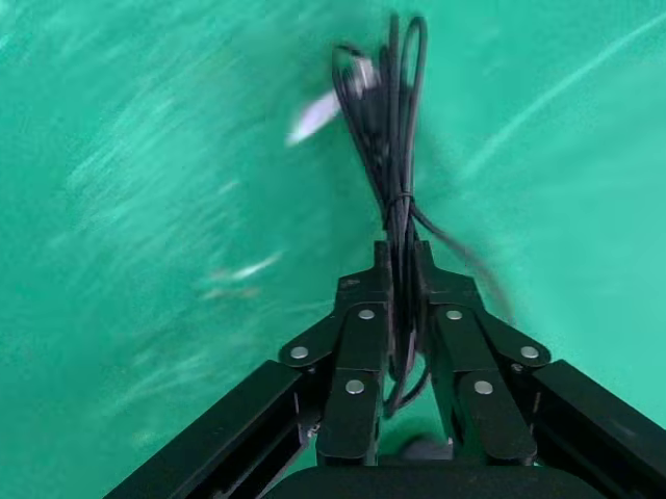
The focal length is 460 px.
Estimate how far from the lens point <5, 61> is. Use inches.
7.3 inches

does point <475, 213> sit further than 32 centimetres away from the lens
nope

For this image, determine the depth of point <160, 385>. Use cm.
18.4 centimetres

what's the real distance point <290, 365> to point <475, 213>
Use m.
0.131 metres

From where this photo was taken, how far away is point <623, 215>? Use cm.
20.3 centimetres

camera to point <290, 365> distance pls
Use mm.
97 millimetres

